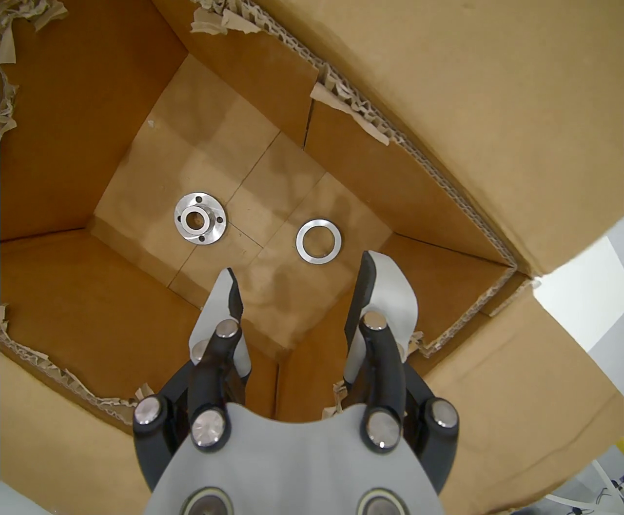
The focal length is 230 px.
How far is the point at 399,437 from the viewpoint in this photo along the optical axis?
0.057 metres

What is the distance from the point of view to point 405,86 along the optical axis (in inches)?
3.87

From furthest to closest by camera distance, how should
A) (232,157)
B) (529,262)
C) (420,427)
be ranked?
1. (232,157)
2. (529,262)
3. (420,427)

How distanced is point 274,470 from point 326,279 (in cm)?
23.7

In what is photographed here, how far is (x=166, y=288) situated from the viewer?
11.18 inches

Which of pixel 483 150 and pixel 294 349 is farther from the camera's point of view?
pixel 294 349

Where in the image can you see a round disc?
(200, 221)

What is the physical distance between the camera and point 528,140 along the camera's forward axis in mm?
101

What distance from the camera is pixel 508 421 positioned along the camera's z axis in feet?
0.467

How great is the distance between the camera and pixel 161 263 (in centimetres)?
27.8

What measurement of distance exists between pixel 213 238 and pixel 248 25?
20.4cm

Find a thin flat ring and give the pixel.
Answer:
(319,241)

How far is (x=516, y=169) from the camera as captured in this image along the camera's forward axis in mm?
106

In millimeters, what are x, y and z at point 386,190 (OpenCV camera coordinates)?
(61, -54, 179)

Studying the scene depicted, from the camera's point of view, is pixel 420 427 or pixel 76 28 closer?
pixel 420 427

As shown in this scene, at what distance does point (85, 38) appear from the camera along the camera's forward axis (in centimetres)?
14.5

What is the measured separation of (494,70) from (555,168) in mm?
55

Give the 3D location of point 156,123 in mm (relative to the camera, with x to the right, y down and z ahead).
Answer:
(-158, -146, 239)

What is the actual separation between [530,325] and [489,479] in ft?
0.390
